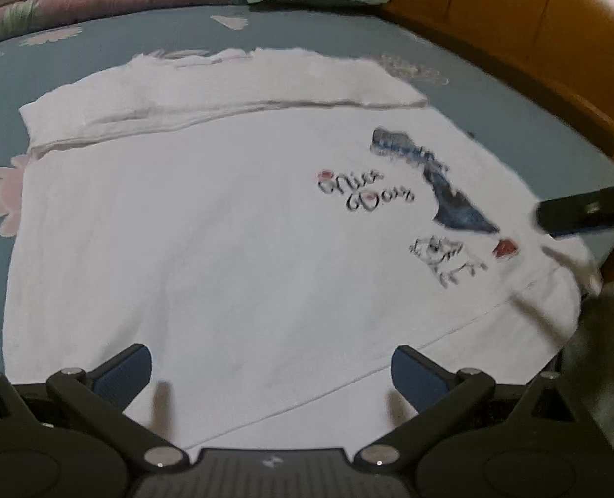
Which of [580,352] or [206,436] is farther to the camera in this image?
[580,352]

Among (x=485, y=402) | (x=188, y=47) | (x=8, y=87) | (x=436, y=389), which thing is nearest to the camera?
(x=485, y=402)

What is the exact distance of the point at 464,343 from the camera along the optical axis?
19.0cm

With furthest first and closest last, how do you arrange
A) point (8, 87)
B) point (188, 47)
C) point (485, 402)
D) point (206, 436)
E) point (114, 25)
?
1. point (114, 25)
2. point (188, 47)
3. point (8, 87)
4. point (206, 436)
5. point (485, 402)

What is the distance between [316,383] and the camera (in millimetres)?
159

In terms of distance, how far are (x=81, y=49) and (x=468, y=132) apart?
0.583 meters

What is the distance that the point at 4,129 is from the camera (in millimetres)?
263

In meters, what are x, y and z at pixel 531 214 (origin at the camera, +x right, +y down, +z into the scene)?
(0.213, -0.034, 0.299)

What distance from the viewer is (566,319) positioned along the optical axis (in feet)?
0.722

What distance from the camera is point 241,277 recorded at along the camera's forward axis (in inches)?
7.58

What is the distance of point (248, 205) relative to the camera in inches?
9.17

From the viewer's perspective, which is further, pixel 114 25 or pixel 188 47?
pixel 114 25

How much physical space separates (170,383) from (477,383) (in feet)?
0.401

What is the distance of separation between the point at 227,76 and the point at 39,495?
0.422 m

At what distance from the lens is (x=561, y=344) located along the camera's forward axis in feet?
0.668

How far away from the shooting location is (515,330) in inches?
8.00

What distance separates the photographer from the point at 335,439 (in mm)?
143

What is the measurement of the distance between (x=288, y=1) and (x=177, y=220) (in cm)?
82.1

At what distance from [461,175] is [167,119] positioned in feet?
0.895

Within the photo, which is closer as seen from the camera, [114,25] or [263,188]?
[263,188]

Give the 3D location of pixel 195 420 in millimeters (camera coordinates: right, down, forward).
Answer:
(-45, 71, 136)

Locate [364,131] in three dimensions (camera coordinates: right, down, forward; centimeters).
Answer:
(5.6, -11.3, 33.7)

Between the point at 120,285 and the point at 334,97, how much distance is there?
0.983 feet
